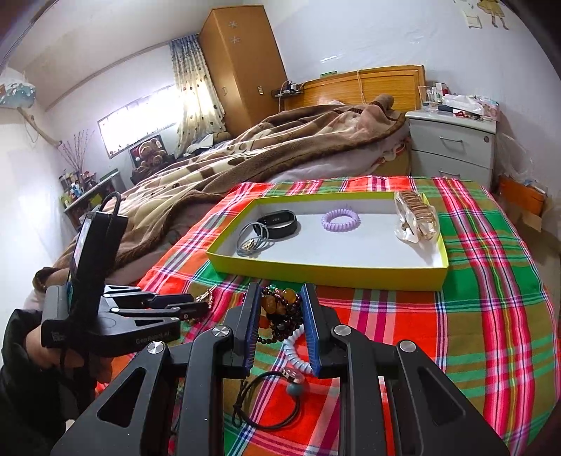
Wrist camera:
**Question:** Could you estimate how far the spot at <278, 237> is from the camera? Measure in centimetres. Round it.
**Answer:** I'd estimate 30 centimetres.

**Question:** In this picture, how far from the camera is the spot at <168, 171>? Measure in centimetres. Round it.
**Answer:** Roughly 136 centimetres from the viewpoint.

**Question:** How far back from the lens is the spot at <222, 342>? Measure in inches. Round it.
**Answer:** It's 3 inches away.

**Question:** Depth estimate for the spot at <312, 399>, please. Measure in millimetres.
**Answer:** Close to 126 millimetres.

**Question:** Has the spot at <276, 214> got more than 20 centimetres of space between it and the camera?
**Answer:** yes

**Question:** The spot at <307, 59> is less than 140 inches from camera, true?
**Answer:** yes

